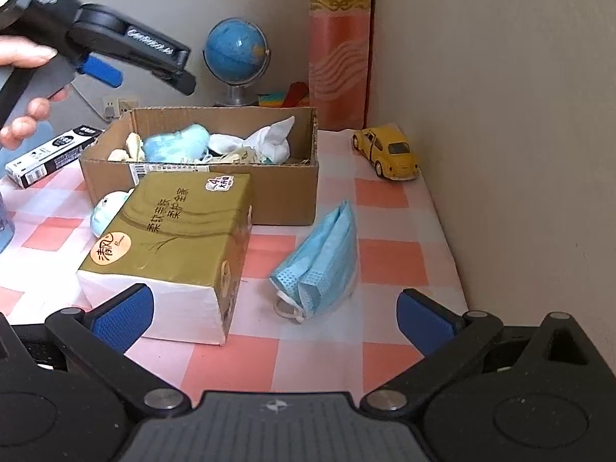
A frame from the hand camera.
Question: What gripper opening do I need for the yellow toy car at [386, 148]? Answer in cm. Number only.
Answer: 5.2

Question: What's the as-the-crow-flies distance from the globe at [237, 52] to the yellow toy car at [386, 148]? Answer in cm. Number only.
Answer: 79.5

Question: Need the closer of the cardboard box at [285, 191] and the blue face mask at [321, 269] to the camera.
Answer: blue face mask

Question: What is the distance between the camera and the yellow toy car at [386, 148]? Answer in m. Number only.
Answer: 0.416

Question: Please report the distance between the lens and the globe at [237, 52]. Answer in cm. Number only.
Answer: 106.6

